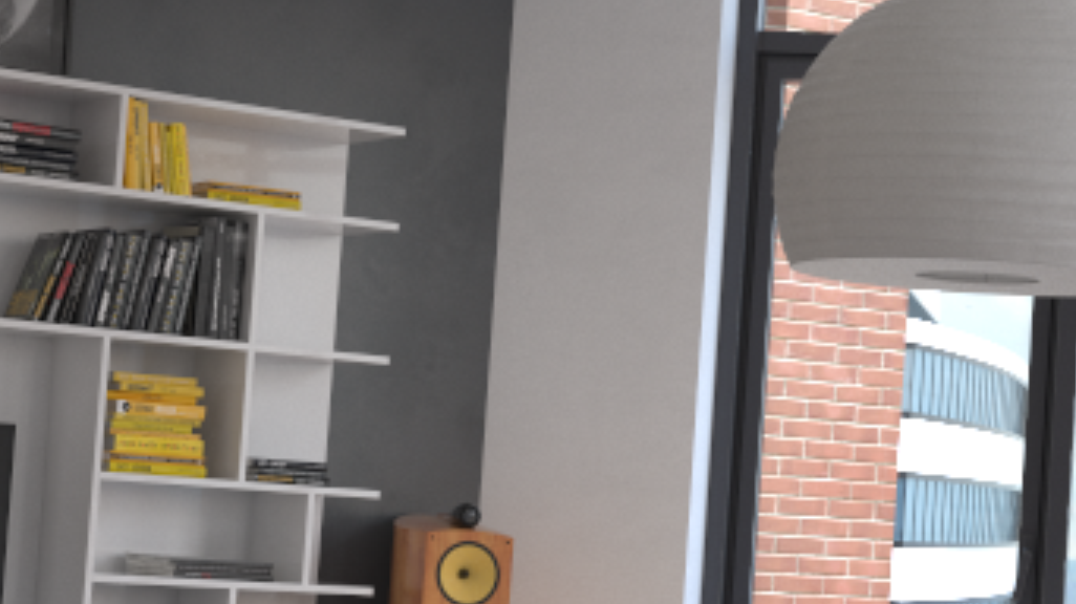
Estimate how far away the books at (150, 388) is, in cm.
709.8
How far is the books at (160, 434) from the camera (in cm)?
709.0
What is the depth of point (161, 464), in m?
7.06
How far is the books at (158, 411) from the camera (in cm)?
709.6
